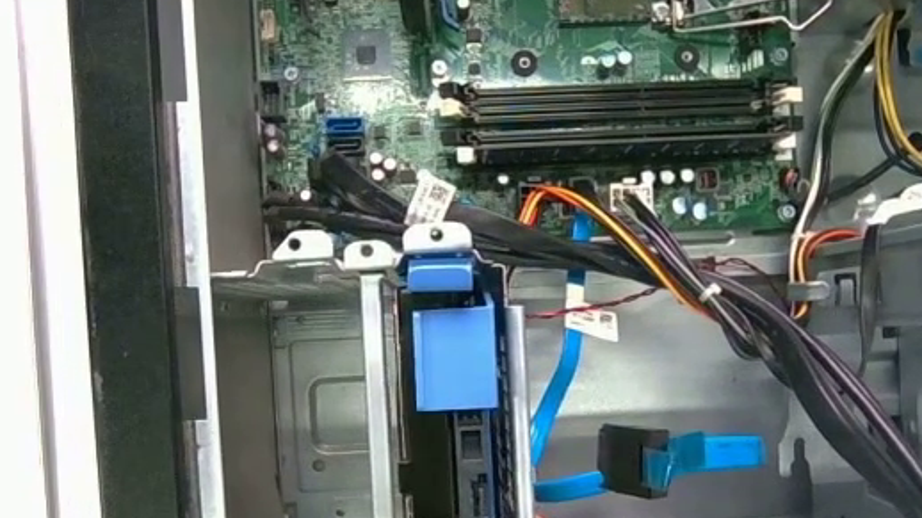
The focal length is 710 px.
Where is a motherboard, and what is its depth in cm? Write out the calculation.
Pixel: (479, 45)
Edge pixels: (258, 66), (792, 66)
Size in the image = 792 - 258 = 534 px
Real size: about 24.3 cm
Distance = focal length * real size / size in the image = 710 * 24.3 / 534 = 32.3 cm
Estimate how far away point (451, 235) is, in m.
0.18
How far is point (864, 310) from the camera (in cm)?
25.7
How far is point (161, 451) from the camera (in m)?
0.16
